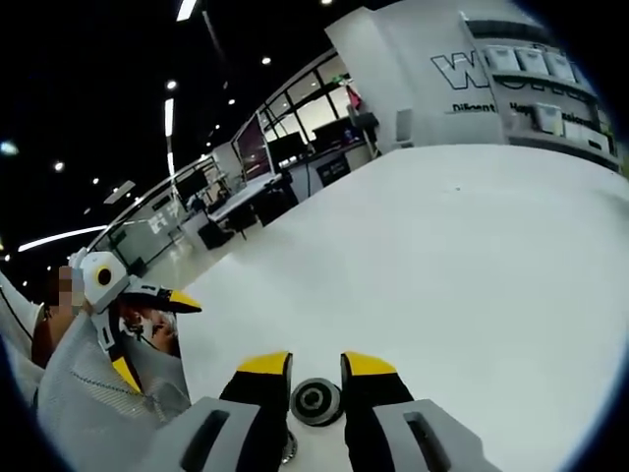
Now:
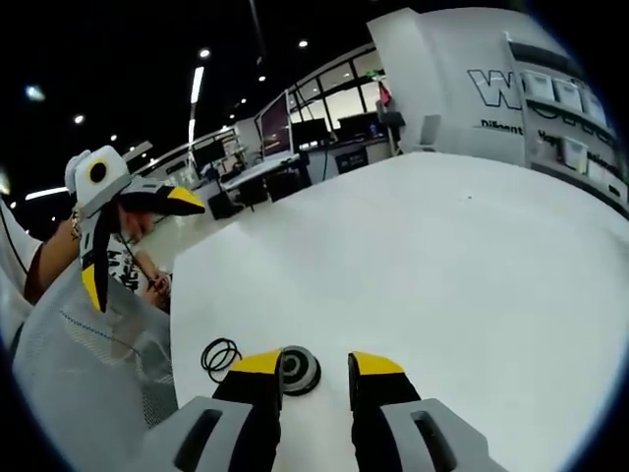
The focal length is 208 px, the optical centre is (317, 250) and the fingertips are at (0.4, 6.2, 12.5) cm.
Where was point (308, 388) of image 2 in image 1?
[331, 420]
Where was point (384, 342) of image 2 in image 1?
[389, 353]
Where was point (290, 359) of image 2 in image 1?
[312, 392]
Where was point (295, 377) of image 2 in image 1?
[318, 410]
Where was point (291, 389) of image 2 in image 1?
[315, 422]
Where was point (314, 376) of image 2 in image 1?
[337, 408]
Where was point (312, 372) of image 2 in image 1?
[335, 404]
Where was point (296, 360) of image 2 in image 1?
[318, 393]
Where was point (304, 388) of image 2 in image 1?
[327, 421]
